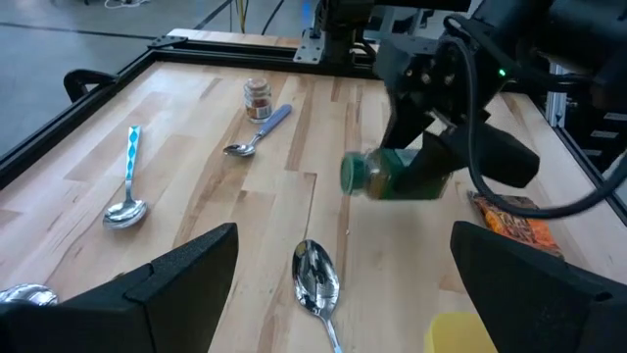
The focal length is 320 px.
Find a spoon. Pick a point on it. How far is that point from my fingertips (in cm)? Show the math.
Where the fingertips would meet: pixel (345, 235), depth ~ 11.0 cm
Spoon: pixel (315, 279), depth ~ 27.8 cm
Forward = object depth - fingertip depth = 27.8 - 11.0 = 16.8 cm
Right of the fingertips ~ -1.0 cm
Down from the fingertips ~ 6.9 cm
Straight-line distance = sqrt(forward**2 + right**2 + down**2) = sqrt(16.8**2 + (-1.0)**2 + 6.9**2) = 18.2 cm
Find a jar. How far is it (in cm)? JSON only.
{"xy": [392, 178], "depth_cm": 31.1}
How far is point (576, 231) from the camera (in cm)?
35.4
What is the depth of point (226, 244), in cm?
9.6
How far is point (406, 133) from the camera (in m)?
0.34
